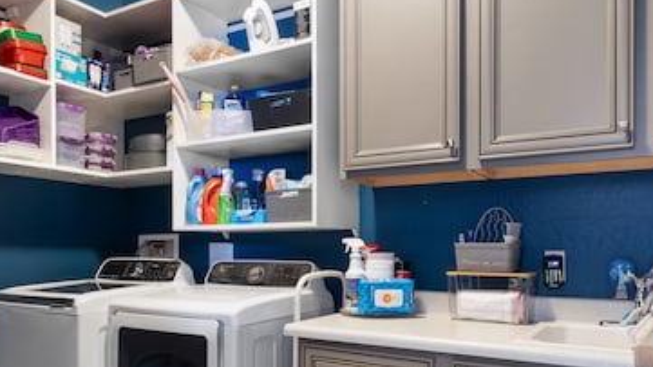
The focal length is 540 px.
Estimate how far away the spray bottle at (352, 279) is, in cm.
216.3
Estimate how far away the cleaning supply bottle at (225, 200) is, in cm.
257.6
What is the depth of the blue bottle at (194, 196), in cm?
263.9
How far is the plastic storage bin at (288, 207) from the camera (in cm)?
233.8
